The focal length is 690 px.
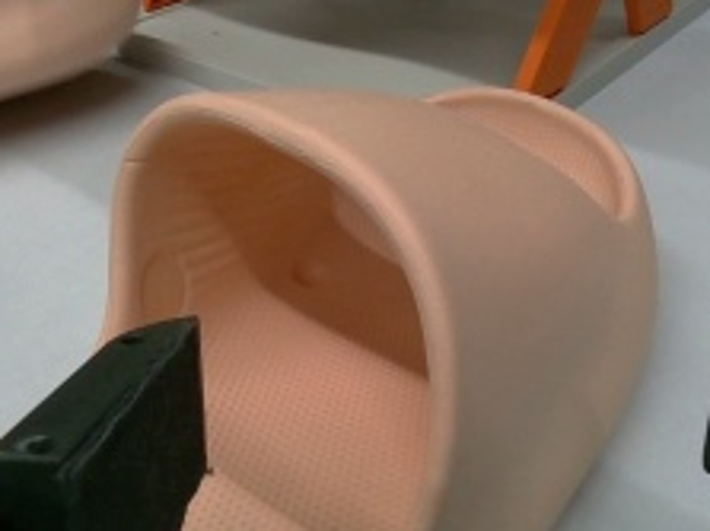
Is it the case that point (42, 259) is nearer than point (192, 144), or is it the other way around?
point (192, 144)

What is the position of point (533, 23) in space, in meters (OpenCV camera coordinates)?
(0.091, -0.123, 0.355)

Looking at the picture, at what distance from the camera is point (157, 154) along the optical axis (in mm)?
143

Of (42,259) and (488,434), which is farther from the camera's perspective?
(42,259)

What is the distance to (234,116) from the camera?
0.13 m

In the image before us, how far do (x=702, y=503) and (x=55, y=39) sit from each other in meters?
0.30

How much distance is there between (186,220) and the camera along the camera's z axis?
0.16 m

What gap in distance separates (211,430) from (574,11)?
0.21m

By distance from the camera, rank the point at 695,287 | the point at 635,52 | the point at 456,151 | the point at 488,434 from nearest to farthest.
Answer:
the point at 488,434 → the point at 456,151 → the point at 695,287 → the point at 635,52

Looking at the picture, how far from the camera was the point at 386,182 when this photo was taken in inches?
4.30

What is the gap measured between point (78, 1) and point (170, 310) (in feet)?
0.70

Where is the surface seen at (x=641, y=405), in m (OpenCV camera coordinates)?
(0.072, 0.035, 0.169)

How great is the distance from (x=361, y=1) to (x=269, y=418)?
29.8 centimetres

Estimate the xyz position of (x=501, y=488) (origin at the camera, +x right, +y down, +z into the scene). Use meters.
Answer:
(0.025, 0.038, 0.114)

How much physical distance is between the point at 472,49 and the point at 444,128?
0.693 ft

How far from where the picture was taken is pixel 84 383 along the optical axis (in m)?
0.08

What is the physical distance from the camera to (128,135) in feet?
1.01

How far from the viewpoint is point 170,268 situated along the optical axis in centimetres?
15.8

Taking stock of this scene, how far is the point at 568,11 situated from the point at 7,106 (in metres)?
0.26

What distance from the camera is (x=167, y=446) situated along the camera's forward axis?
0.268ft

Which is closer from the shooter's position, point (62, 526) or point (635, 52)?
point (62, 526)

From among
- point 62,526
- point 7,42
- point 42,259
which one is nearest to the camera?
point 62,526

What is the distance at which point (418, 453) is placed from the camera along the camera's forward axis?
0.16 m
